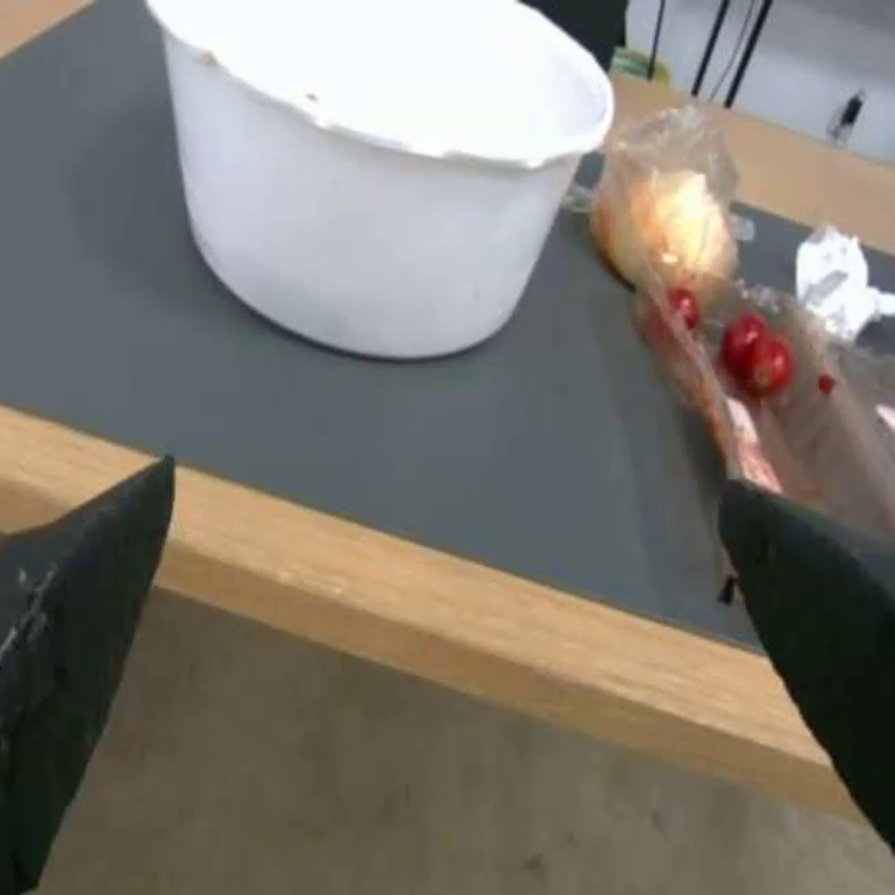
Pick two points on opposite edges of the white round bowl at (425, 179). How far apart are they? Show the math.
Real size ≈ 17.4 cm
Opposite edges: (183, 179), (570, 179)
Size in the image = 570 − 183 = 387 px
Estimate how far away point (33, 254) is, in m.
0.307
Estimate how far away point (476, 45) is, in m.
0.401
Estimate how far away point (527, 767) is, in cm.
109.2
